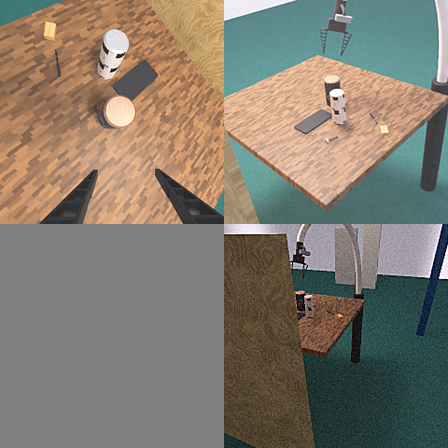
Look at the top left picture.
the phone L/R of the gripper: right
wrist-cam end effector alignment to the block (mm; count right and down as positive): -194, -293
the can at x=116, y=112 distance from viewpoint (mm): 222
the drill bit along-axis offset from fingertips (mm): 178
the can at x=116, y=112 L/R of the gripper: left
Cam-frame TCP up/down to face the phone: up
